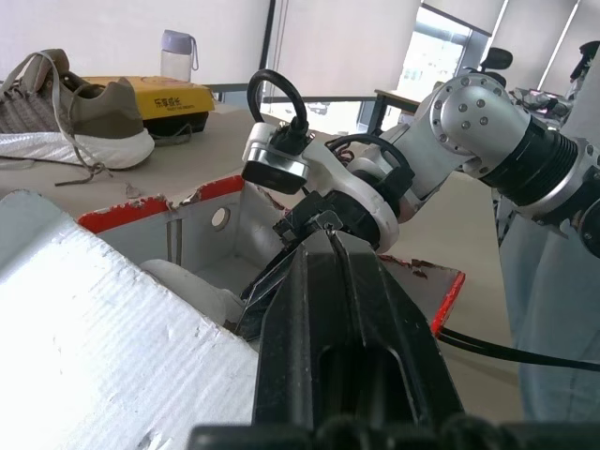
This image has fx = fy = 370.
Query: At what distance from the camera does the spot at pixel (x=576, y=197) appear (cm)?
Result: 25.9 centimeters
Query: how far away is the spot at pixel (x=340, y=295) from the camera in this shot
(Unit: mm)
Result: 67 millimeters
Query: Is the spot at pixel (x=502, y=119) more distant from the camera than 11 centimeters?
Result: yes
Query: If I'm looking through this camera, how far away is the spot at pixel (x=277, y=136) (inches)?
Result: 8.8 inches
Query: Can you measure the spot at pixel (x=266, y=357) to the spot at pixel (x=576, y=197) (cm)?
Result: 28.4 centimeters
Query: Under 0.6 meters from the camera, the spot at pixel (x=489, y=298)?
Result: yes
